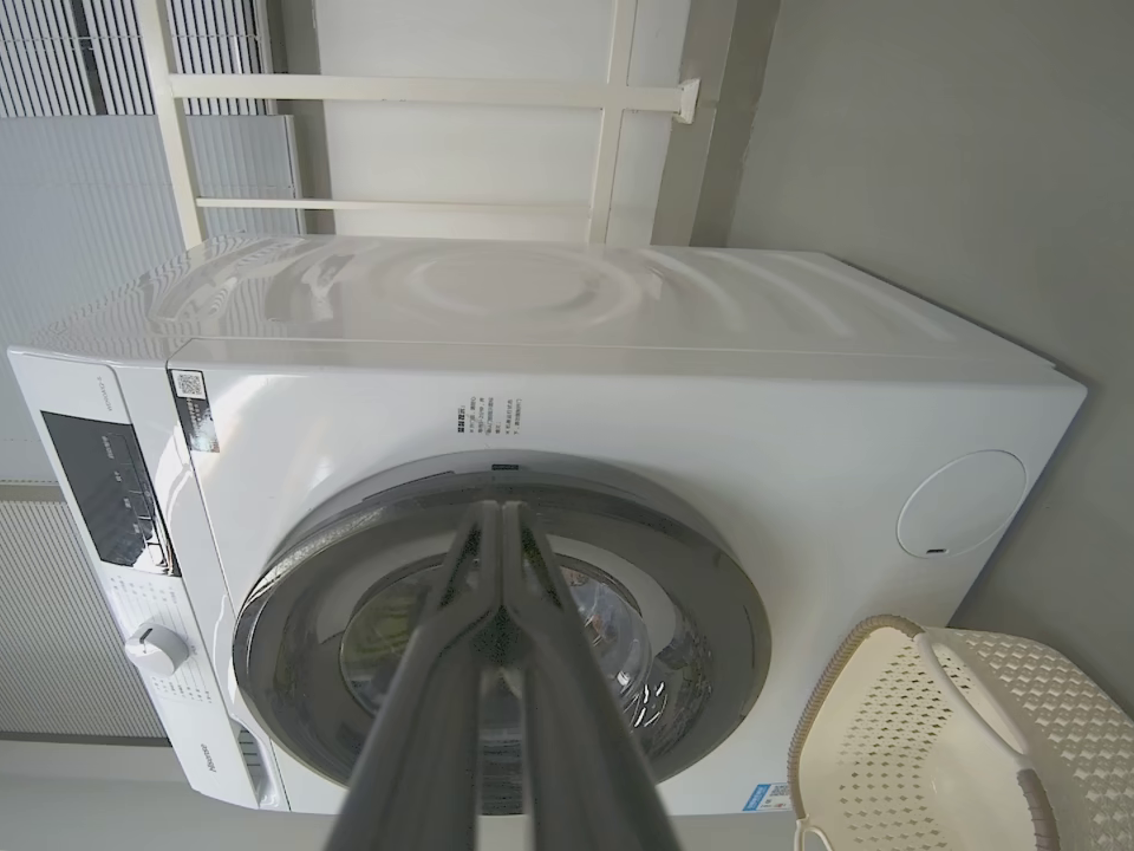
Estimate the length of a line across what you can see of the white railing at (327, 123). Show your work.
Physical size ≈ 81.6 cm
Edges: (158, 123), (621, 123)
Size in pixels = 621 − 158 = 463 px
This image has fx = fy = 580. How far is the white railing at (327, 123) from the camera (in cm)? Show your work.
Depth = focal length × physical size / size in pixels = 580 × 81.6 / 463 = 102.2 cm
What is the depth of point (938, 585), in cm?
50.4
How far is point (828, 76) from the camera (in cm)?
74.3
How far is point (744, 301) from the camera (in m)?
0.568
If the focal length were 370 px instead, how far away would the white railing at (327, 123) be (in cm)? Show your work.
Depth = focal length × physical size / size in pixels = 370 × 81.6 / 463 = 65.2 cm
